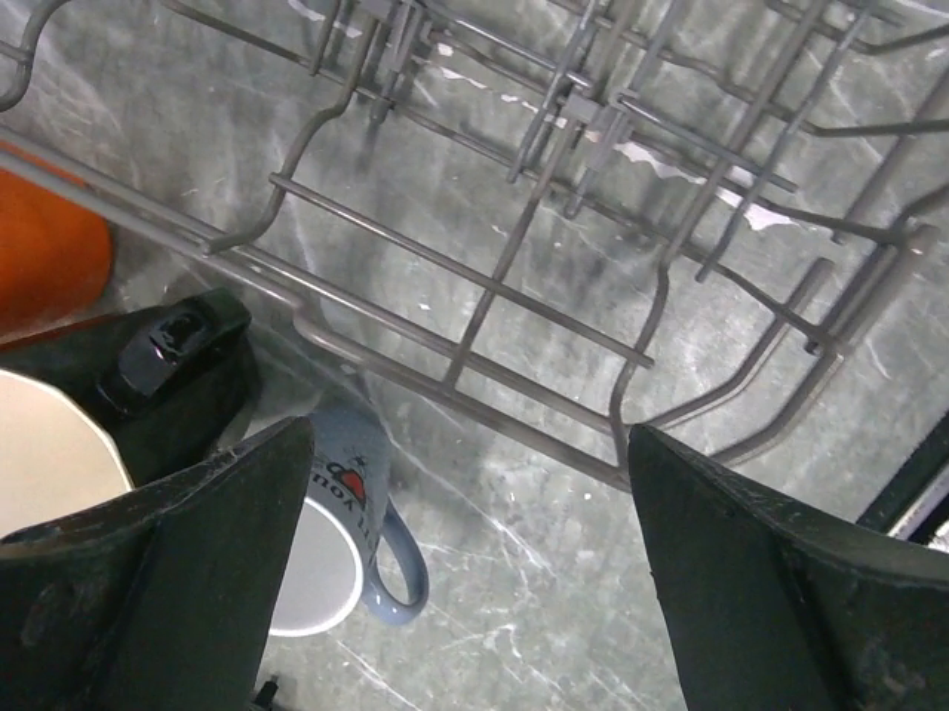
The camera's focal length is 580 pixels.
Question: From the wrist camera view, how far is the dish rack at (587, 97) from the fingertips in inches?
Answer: Approx. 5.6 in

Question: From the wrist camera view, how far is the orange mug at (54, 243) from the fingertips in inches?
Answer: Approx. 7.8 in

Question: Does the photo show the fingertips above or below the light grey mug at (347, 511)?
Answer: Above

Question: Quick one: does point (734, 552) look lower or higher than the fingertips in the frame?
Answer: Lower

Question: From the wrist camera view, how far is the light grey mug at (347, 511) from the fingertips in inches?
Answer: Approx. 3.1 in

